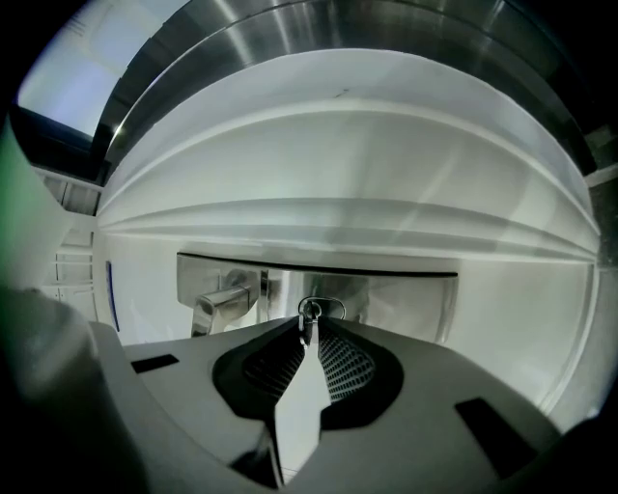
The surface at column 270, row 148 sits 91 mm from the camera.
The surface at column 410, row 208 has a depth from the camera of 83 mm.
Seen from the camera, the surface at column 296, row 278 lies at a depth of 120 mm.
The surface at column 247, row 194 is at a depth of 104 mm.
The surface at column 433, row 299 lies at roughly 100 mm from the camera.
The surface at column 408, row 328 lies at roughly 104 mm from the camera.
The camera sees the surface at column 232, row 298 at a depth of 101 mm.
